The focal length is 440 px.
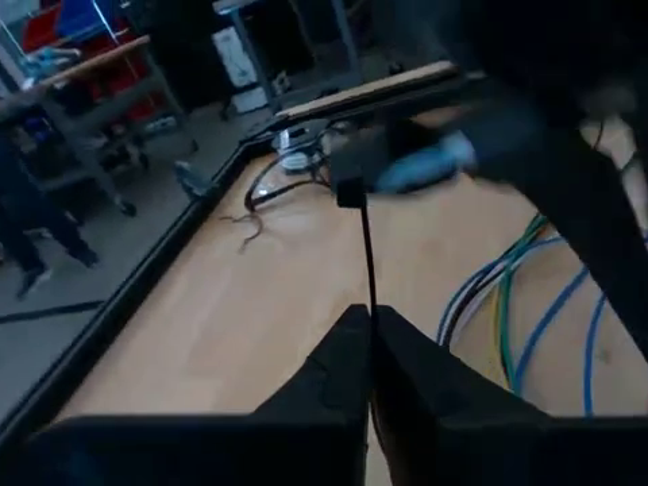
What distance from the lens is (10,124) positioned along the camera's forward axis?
9.848 feet

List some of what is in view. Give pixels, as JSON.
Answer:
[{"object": "ziptie", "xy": [367, 263]}]

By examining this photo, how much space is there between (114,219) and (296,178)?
308.2 cm

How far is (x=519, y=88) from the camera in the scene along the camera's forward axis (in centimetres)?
11.5

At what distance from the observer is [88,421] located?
0.115 ft

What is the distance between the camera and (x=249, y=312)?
0.313m

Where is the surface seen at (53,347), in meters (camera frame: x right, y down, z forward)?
(-1.254, 0.485, 2.031)

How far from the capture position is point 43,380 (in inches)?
12.01

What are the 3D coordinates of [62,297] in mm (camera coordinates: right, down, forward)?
(-1438, 301, 2419)

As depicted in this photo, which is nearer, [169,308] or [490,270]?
[490,270]

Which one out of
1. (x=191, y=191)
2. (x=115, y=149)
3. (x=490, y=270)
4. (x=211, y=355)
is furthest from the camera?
(x=115, y=149)

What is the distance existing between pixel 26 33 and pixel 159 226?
2.808 meters

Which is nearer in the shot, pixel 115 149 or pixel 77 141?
pixel 77 141

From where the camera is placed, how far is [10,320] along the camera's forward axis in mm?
2458

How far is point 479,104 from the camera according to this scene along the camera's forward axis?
0.126m

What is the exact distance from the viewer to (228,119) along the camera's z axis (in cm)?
432.3

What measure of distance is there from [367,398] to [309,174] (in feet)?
1.317

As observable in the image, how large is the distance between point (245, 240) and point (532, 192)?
1.016 feet
